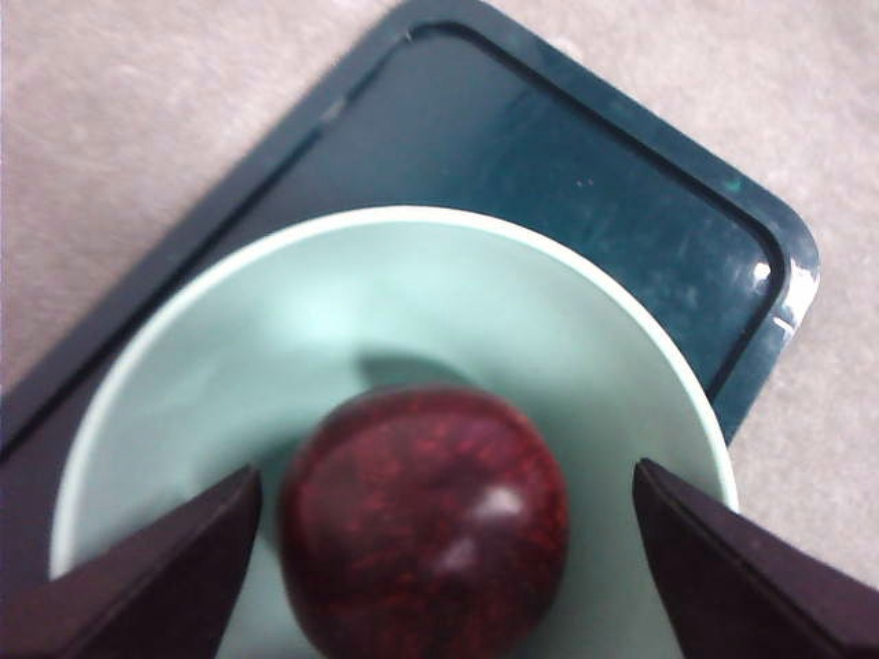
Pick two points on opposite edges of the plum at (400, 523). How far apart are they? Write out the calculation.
Actual size ≈ 5.2 cm
Endpoints: (280, 523), (567, 523)
Size in the image = 567 - 280 = 287 px
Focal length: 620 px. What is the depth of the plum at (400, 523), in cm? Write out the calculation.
Depth = focal length * actual size / size in the image = 620 * 5.2 / 287 = 11.2 cm
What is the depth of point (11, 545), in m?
0.155
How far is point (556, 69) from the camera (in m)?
0.208
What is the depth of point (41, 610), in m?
0.075
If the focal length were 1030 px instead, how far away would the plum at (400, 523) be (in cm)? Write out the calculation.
Depth = focal length * actual size / size in the image = 1030 * 5.2 / 287 = 18.7 cm
